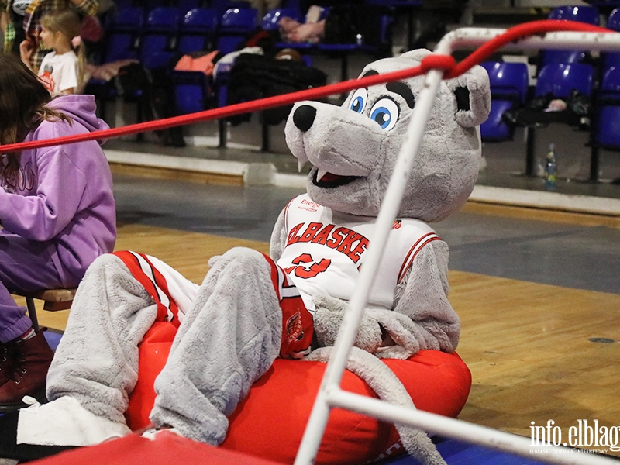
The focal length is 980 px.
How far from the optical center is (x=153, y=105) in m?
8.57

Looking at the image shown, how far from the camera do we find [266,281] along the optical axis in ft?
6.38

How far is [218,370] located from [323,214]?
649 millimetres

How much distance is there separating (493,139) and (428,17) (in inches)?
68.7

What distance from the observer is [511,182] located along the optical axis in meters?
6.37

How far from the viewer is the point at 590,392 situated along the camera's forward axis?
2.61m

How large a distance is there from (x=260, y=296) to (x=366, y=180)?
461 mm

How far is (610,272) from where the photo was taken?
426 cm

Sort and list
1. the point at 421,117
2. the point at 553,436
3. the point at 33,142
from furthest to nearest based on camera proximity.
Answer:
the point at 553,436, the point at 33,142, the point at 421,117

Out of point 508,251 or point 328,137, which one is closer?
point 328,137

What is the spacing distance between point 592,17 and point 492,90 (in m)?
0.90

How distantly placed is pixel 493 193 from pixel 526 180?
0.44 m

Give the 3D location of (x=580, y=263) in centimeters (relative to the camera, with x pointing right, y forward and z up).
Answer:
(124, 446, -14)

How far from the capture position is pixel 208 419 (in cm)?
184

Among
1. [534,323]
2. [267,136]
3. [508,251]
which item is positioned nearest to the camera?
[534,323]

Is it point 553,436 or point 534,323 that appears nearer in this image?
point 553,436

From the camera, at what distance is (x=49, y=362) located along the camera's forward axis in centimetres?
252

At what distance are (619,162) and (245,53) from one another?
2953 millimetres

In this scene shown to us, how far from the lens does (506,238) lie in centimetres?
511

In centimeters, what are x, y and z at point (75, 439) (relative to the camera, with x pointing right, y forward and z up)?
(-46, 192, -41)

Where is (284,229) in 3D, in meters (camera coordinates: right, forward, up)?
(-0.06, 2.47, 0.01)

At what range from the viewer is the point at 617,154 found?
645 centimetres
